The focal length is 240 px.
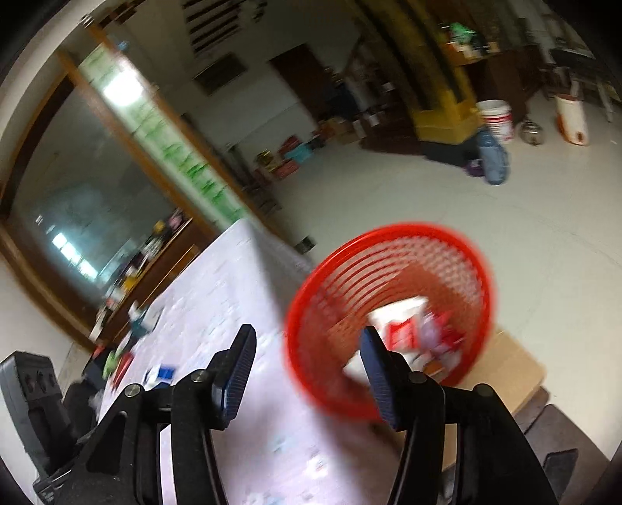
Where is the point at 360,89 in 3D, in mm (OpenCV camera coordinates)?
(673, -2243, 2333)

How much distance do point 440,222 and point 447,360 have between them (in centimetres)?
130.4

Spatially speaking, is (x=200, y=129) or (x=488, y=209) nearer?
(x=488, y=209)

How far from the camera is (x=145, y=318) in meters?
0.63

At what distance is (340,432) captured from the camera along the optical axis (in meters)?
0.18

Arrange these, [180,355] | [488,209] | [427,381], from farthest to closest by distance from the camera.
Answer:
[488,209] > [180,355] > [427,381]

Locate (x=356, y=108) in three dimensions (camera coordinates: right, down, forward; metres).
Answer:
(0.625, -2.017, 2.473)

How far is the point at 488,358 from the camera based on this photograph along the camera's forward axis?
24.4cm

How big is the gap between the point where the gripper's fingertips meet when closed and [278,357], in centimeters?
16.8

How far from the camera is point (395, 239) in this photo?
0.866 feet

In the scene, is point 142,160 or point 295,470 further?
point 142,160

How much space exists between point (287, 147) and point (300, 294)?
4.37m

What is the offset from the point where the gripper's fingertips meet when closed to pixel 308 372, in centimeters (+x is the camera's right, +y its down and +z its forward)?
(0.0, 6.4, 8.5)

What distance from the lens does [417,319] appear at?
0.870ft

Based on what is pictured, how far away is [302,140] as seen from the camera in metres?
4.18

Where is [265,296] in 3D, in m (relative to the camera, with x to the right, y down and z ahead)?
(-0.068, 0.047, 0.389)

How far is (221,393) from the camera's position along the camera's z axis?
67 millimetres

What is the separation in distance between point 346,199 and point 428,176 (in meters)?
0.80

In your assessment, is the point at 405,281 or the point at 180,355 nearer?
the point at 405,281

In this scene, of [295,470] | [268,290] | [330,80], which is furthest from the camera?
[330,80]

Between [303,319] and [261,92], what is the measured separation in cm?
478.1

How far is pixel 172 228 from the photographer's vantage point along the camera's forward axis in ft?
3.72

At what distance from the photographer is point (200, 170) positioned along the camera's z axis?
1.15m

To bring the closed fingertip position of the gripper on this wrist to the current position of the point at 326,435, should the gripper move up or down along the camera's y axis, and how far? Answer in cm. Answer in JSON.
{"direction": "down", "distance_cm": 11.5}

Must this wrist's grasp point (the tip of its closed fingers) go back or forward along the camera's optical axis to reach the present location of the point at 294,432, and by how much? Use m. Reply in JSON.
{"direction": "forward", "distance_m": 0.062}

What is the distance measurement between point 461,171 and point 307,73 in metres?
3.90

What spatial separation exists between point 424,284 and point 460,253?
7.7 centimetres
